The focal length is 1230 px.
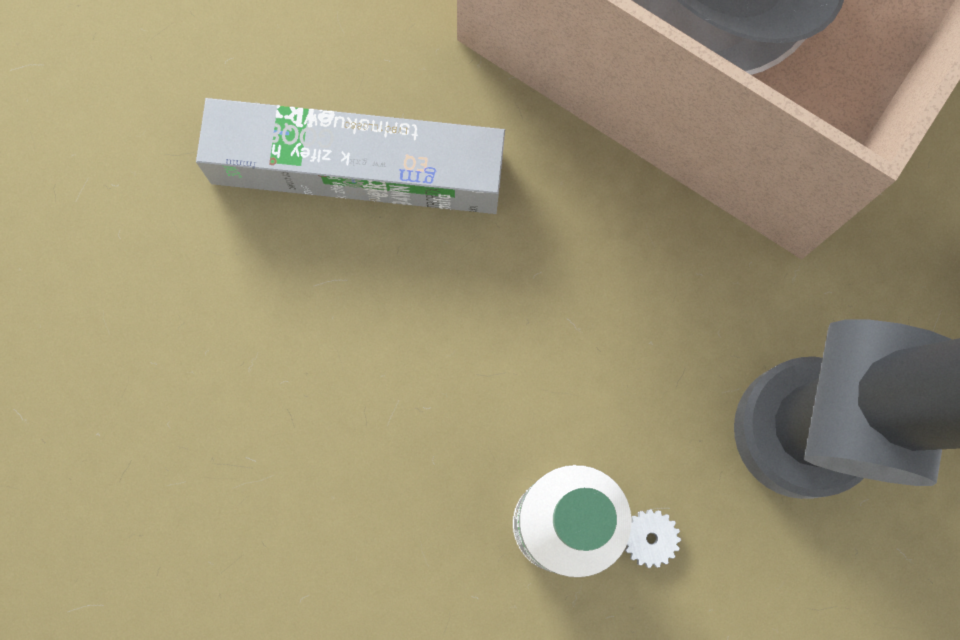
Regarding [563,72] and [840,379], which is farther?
[563,72]

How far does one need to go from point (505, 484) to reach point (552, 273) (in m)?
0.13

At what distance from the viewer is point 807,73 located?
2.594ft

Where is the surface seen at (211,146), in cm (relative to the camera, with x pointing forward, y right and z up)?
(73.1, -15.9, 10.3)

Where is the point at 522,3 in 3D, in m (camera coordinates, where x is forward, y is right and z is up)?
(0.684, 0.024, 0.176)

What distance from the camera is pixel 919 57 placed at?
0.79 metres

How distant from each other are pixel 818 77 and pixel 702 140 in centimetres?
13.8

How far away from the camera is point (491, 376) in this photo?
0.76 metres

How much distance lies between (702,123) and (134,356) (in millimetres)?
367

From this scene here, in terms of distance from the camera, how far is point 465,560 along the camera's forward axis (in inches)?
28.94

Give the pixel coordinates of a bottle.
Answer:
(573, 522)

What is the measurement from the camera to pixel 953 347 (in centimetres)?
52.1

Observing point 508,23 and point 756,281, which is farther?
point 756,281

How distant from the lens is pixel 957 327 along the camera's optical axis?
765mm

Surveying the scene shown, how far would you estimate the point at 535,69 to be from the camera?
0.76 metres

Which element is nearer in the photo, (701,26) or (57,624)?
(57,624)

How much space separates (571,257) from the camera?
30.30 inches

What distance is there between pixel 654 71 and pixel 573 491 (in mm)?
231
